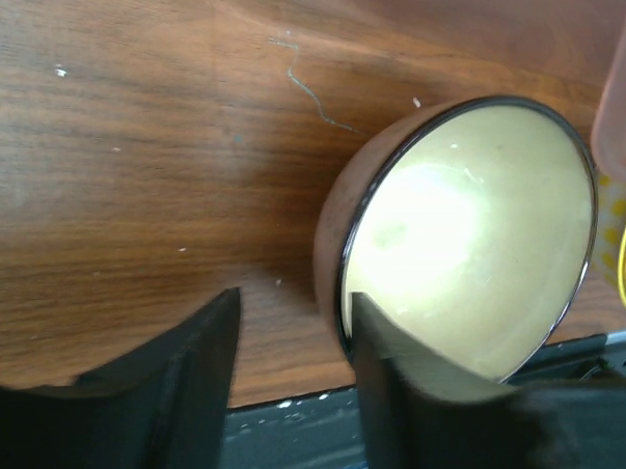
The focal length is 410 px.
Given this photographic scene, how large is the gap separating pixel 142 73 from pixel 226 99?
0.105 ft

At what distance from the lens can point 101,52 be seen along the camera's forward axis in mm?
143

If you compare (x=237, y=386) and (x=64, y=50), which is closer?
(x=64, y=50)

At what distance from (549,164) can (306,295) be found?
0.125 m

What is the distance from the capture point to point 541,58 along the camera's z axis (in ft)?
0.729

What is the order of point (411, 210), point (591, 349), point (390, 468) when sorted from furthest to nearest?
point (591, 349) > point (411, 210) > point (390, 468)

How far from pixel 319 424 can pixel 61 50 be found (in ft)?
0.714

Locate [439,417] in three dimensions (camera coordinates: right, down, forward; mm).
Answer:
(15, 22, 48)

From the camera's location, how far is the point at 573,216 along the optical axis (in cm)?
17.6

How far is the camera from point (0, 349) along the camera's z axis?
0.158 meters

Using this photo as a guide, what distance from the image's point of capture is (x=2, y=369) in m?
0.160

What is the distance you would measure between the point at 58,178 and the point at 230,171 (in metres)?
0.064

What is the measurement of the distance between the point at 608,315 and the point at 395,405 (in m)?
0.351

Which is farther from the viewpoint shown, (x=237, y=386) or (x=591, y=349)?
(x=591, y=349)

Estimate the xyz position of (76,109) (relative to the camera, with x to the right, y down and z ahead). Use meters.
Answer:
(-0.085, -0.045, 0.145)

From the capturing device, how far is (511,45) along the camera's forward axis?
0.212 metres

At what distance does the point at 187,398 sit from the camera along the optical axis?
8.7cm

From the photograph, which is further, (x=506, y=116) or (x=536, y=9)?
(x=536, y=9)

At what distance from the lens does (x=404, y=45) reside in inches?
7.39

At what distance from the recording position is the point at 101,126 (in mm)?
150

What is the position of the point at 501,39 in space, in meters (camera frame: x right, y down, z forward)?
(0.098, -0.101, 0.208)

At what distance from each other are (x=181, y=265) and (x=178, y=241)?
0.011 m

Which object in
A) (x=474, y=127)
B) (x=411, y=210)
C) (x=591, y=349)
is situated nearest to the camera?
(x=474, y=127)
